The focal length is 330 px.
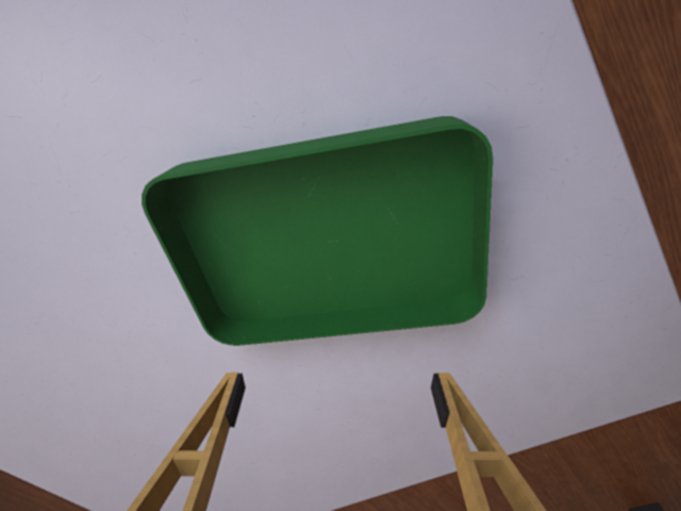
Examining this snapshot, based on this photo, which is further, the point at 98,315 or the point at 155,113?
the point at 98,315

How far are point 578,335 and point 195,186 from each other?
387 mm

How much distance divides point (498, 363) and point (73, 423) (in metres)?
0.557

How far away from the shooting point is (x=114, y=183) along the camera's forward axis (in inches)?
10.83

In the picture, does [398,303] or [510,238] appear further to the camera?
[398,303]

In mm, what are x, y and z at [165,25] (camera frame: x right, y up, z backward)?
(-114, 151, -217)

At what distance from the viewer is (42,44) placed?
0.226 meters

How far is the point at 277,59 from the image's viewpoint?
0.224 meters

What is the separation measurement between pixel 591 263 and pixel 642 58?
785 mm

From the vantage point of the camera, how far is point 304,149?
222 millimetres

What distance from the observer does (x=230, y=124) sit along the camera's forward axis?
0.247 meters

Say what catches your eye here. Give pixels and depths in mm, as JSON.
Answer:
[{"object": "tray", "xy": [331, 232], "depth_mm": 285}]

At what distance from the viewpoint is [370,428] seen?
42.9 centimetres

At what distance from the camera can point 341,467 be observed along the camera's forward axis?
0.481 meters

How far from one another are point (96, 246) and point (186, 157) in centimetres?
13.4

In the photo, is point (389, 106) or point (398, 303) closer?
point (389, 106)

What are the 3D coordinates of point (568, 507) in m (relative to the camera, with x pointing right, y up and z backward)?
(1.212, -1.336, -1.765)

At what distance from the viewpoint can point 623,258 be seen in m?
0.287
